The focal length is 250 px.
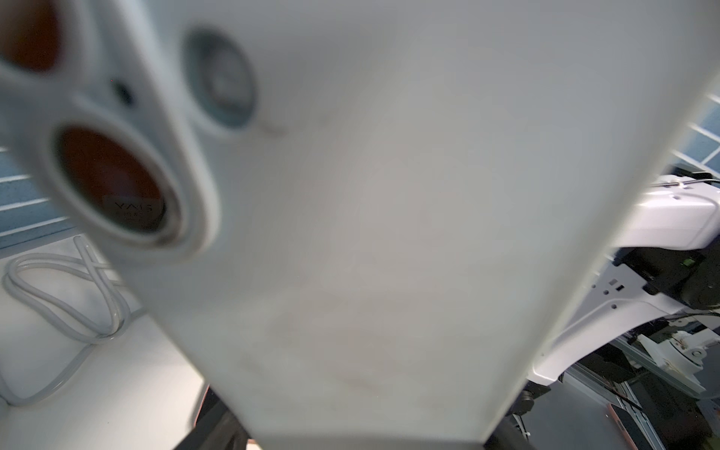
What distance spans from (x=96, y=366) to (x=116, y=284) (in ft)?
0.38

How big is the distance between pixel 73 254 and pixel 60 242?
34 millimetres

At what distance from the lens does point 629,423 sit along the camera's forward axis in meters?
0.61

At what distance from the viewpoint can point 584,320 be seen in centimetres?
33.6

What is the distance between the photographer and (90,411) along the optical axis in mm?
271

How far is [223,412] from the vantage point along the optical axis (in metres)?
0.08

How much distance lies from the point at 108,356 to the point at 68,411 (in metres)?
0.06

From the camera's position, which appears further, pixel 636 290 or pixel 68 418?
pixel 636 290

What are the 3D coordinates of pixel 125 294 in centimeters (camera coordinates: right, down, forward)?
(-33.0, 7.5, 36.6)

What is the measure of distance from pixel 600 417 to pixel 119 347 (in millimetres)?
978

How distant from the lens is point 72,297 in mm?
337

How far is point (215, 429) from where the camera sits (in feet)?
0.24

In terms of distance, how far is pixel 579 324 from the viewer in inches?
13.39

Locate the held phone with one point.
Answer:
[371, 234]

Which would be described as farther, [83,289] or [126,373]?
[83,289]

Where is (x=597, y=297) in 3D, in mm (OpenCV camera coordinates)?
(320, 71, 329)

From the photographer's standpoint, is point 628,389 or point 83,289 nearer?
point 83,289

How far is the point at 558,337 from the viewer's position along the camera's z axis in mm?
360
